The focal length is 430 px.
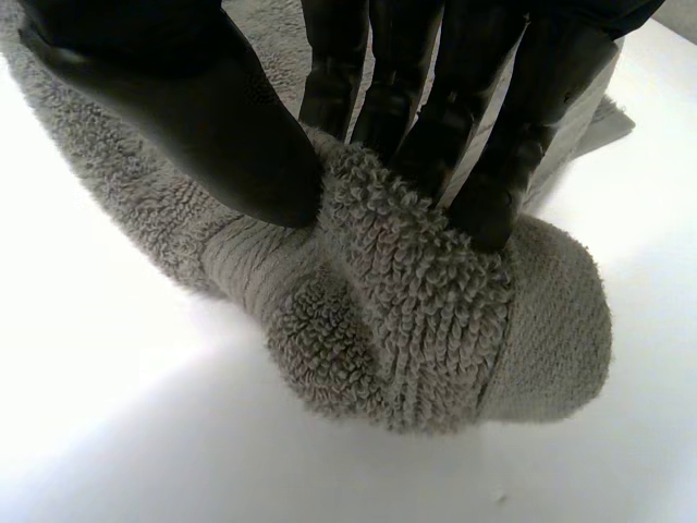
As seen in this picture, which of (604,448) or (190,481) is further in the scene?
(604,448)

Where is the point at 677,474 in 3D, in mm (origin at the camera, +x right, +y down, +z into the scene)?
(109, 71, 140)

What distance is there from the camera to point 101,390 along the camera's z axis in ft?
0.368

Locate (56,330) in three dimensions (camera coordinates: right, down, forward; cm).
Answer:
(-8.0, 2.0, 11.8)

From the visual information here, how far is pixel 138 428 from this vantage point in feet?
0.357

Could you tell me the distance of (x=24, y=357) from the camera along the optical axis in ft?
0.370

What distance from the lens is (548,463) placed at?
0.429ft

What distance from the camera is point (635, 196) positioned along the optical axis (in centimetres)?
23.8

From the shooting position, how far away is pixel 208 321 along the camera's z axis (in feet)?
0.419

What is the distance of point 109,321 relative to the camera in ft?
0.402

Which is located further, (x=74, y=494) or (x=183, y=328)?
(x=183, y=328)

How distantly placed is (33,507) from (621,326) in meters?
0.201

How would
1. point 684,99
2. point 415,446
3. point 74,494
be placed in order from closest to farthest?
1. point 74,494
2. point 415,446
3. point 684,99

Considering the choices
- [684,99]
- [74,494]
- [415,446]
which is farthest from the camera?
[684,99]

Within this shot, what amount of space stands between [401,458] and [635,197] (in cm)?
20.7

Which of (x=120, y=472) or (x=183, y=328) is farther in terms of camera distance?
(x=183, y=328)

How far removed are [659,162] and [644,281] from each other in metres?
0.123

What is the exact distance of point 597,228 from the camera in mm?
211

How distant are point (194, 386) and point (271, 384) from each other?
2.1 centimetres

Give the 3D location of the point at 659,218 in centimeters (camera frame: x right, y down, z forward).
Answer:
(17.0, -2.1, 23.0)

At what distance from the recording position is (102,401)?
0.363ft

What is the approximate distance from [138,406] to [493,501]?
0.101m
